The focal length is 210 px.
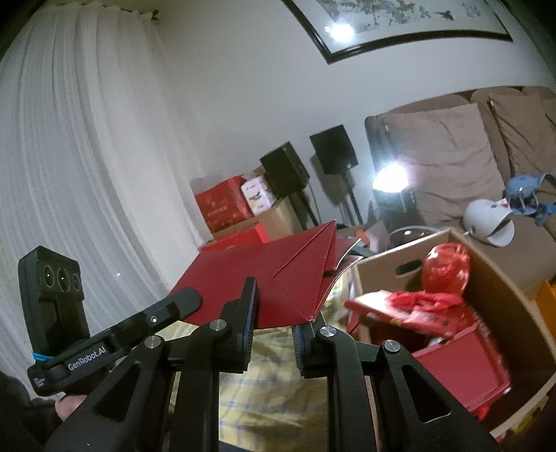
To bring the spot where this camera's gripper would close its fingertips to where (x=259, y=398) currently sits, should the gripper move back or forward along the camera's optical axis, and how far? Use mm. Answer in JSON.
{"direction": "forward", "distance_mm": 106}

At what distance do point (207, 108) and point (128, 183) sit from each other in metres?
0.821

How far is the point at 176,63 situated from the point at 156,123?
695 mm

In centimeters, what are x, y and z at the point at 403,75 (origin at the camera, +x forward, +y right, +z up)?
(77.2, 72.2, 85.3)

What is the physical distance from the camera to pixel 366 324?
25.0 centimetres

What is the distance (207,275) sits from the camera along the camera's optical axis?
15.9cm

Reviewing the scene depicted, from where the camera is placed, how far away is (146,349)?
60mm

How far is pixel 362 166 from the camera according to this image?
3.581 ft

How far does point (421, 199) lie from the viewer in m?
0.696

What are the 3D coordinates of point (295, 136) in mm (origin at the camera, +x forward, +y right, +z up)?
(1139, 133, 541)

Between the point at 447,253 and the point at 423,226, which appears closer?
the point at 447,253

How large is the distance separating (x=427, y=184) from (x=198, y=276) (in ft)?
2.889

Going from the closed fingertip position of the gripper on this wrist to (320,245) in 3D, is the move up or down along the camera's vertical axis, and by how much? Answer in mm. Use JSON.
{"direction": "up", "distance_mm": 28}

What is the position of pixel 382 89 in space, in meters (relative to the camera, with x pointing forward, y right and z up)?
(0.862, 0.594, 0.765)

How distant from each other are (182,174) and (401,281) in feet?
3.421

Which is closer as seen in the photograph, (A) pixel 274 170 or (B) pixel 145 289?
(B) pixel 145 289

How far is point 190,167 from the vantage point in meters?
1.112

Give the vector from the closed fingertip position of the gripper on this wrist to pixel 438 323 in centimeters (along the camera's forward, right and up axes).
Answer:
(3.2, 17.6, -6.3)

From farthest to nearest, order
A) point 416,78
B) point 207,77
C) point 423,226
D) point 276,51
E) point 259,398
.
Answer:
point 207,77
point 276,51
point 416,78
point 423,226
point 259,398

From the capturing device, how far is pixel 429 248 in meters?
0.350

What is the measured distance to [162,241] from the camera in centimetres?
76.6

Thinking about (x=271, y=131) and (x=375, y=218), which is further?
(x=271, y=131)

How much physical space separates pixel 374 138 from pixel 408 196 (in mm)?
583

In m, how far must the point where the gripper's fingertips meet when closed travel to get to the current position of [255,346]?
0.282

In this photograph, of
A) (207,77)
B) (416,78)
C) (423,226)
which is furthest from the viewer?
(207,77)

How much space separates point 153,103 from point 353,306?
1.264m

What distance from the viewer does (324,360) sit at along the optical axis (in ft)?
0.211
